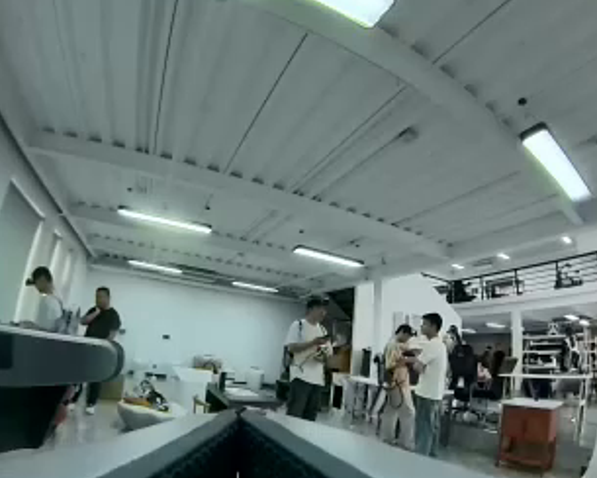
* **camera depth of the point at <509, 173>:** 254.6 cm
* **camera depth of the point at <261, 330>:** 551.9 cm
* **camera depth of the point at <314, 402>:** 297.2 cm
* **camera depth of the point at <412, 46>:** 151.9 cm
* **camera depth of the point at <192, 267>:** 502.7 cm
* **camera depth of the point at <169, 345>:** 480.0 cm
